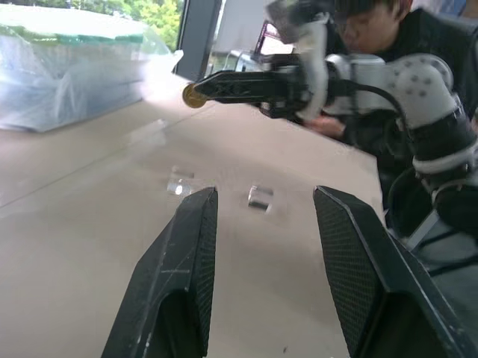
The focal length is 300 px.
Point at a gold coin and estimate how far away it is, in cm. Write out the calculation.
Pixel: (193, 98)
Endpoints: (184, 88), (201, 106)
Size in the image = √((201 − 184)² + (106 − 88)²) = 25 px
Real size ≈ 2.2 cm
Depth = focal length × real size ÷ size in the image = 300 × 2.2 ÷ 25 = 26.4 cm
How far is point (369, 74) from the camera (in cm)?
26.8
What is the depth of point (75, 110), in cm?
37.2
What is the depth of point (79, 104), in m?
0.375
